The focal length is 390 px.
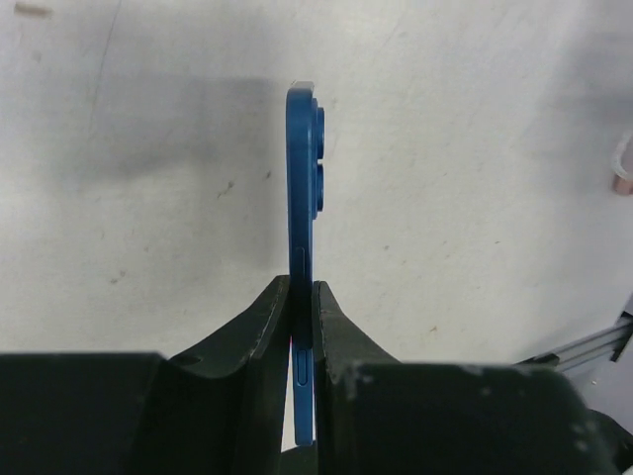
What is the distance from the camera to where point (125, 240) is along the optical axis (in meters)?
0.212

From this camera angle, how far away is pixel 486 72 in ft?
0.889

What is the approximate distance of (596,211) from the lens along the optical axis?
42.8 centimetres

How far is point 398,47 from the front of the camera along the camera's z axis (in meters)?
0.233

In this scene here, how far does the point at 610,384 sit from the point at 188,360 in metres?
0.866

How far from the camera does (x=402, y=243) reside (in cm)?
31.0

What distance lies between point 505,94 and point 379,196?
12.5 centimetres

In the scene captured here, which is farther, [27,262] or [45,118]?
[27,262]

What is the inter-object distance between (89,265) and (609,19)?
41.1cm

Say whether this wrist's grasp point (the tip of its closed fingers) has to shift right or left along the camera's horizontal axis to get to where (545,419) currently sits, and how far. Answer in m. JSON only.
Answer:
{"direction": "right", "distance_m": 0.024}

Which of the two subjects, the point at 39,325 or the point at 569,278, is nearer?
the point at 39,325

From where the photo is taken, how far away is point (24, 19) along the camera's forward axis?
0.508 ft

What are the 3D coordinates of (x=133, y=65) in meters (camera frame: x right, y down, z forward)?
(-0.084, -0.081, 0.178)

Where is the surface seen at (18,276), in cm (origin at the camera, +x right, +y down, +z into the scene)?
(-15.1, 1.8, 19.6)

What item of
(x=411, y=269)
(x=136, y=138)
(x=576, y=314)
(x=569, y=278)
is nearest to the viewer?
(x=136, y=138)

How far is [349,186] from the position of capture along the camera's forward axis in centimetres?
26.2

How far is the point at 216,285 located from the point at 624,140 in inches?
16.63

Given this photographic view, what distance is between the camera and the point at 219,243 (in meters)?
0.238

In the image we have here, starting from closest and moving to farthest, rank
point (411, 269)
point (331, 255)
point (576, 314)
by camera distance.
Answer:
point (331, 255)
point (411, 269)
point (576, 314)

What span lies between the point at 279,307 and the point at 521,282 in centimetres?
39.1

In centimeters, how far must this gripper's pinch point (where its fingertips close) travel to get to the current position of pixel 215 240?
10.5

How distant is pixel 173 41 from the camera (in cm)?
18.0

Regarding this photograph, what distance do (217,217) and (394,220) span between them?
135mm

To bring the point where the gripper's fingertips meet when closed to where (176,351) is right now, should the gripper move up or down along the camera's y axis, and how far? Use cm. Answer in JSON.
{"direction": "down", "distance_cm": 5.6}

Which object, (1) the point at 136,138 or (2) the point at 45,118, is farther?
(1) the point at 136,138

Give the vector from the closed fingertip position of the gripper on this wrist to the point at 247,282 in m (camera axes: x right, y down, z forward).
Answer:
(-0.040, 0.010, 0.111)

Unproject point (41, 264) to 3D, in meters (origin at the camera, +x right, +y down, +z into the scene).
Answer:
(-0.141, 0.012, 0.198)
